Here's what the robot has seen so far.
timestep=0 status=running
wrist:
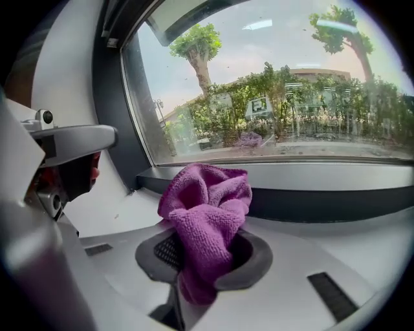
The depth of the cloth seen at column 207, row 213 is 0.068 meters.
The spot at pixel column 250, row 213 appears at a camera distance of 0.121 meters.
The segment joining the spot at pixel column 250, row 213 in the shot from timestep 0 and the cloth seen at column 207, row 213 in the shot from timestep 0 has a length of 0.086 meters.
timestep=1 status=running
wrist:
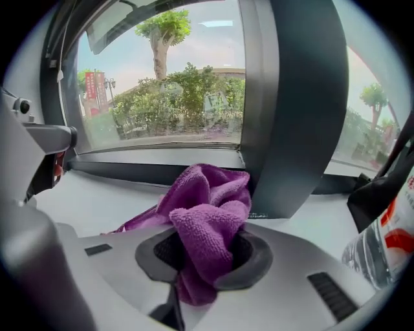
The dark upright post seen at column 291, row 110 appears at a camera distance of 0.047 meters.
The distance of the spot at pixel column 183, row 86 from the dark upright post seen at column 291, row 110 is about 0.193 meters.
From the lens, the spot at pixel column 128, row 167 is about 0.162 meters away.
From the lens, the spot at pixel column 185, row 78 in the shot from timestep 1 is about 0.147 meters away.
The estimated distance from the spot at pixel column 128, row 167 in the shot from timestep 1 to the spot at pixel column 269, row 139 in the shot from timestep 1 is 0.224 meters.
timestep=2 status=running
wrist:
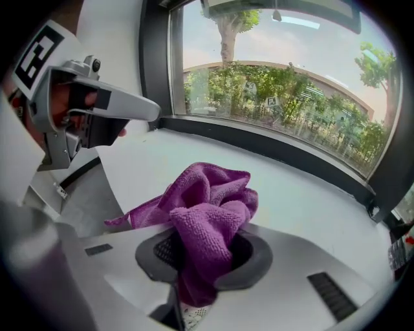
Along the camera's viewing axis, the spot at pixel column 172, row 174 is 0.196 meters out.
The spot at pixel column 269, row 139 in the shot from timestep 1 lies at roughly 0.063 meters from the camera.
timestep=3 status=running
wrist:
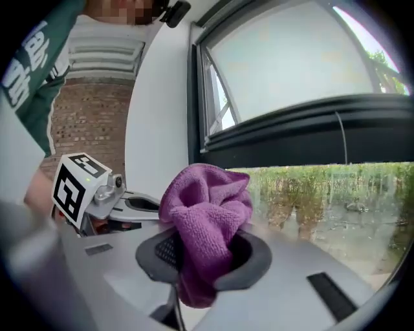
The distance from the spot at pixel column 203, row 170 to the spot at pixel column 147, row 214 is 0.095 meters.
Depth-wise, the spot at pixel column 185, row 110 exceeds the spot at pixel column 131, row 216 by 0.314 meters.
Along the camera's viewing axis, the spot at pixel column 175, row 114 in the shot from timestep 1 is 0.189 meters out.
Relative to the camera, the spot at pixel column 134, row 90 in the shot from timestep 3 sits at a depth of 0.260 meters.
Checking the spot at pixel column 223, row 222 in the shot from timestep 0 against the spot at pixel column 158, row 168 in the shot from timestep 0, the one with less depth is the spot at pixel column 223, row 222 in the shot from timestep 0.
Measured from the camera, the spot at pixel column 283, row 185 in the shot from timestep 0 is 0.091 meters away.
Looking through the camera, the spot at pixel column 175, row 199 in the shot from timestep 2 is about 0.090 meters away.
